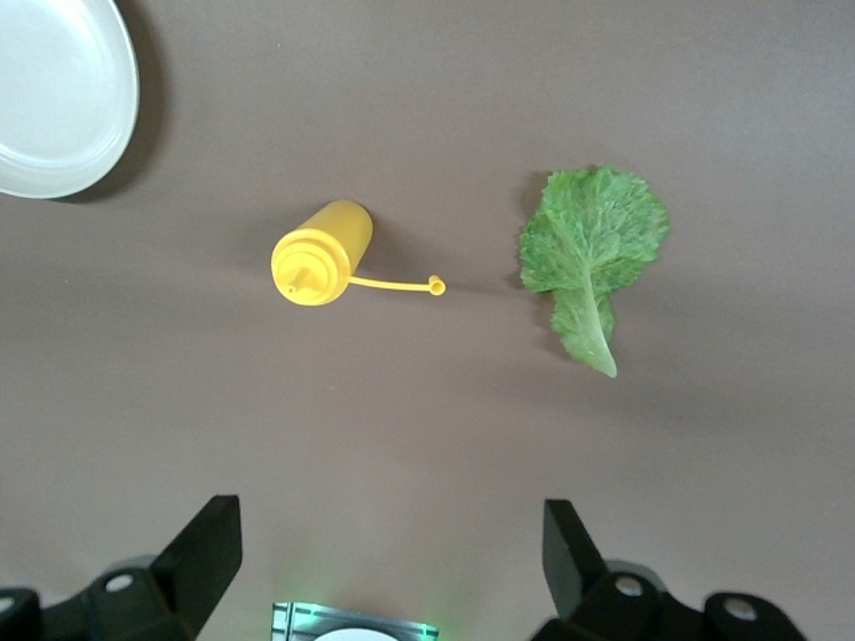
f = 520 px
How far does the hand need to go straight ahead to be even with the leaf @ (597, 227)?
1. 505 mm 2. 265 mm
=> 2
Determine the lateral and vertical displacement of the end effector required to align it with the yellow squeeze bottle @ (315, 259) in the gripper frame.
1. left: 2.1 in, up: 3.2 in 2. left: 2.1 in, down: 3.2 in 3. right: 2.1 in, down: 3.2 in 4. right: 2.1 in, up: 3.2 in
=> 1
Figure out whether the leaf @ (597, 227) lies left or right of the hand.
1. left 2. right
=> 2
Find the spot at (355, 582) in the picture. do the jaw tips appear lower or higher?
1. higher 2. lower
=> 1
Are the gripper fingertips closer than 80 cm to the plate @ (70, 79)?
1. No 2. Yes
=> 2
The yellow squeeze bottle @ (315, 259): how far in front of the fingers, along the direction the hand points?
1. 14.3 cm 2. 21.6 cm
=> 1
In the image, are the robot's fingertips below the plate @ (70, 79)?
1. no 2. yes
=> 2
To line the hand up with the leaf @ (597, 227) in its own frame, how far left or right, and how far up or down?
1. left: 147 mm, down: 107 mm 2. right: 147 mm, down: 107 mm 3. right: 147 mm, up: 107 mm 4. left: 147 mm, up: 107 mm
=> 3
